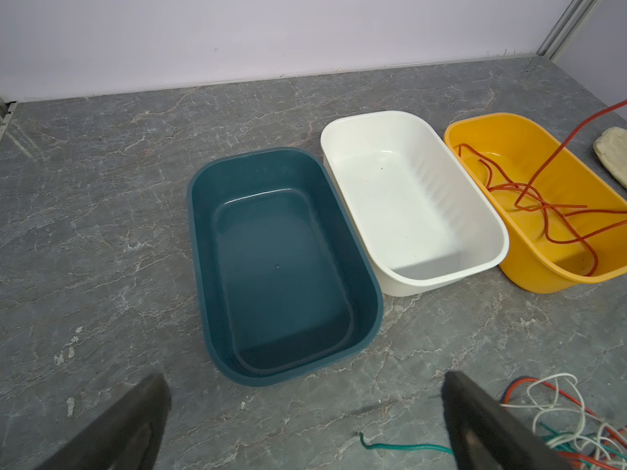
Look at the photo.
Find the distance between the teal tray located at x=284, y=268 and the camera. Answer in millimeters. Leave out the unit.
334
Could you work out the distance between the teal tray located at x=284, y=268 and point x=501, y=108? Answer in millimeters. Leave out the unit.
527
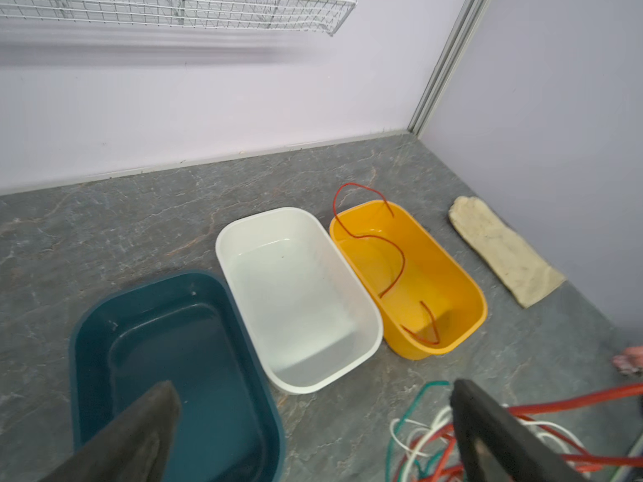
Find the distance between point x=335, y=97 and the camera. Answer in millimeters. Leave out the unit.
668
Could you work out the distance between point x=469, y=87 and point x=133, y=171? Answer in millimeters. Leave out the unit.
798
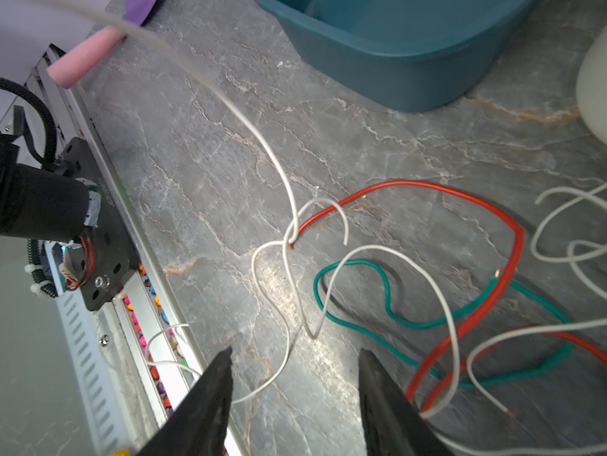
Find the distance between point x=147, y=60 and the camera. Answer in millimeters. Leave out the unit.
286
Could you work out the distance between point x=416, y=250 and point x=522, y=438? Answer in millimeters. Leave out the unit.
93
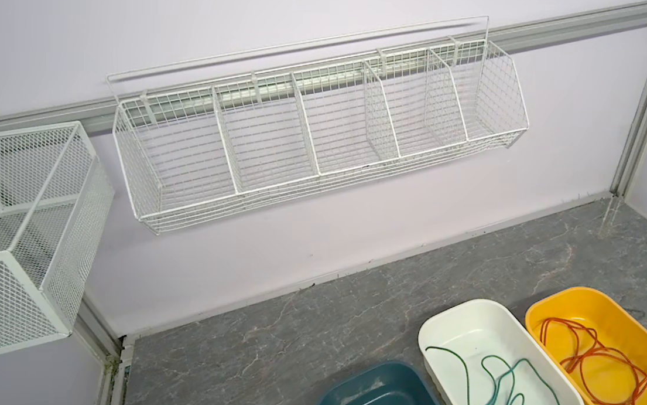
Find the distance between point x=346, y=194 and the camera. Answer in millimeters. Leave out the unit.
773
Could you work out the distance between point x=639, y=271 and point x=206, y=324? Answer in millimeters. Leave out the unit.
859
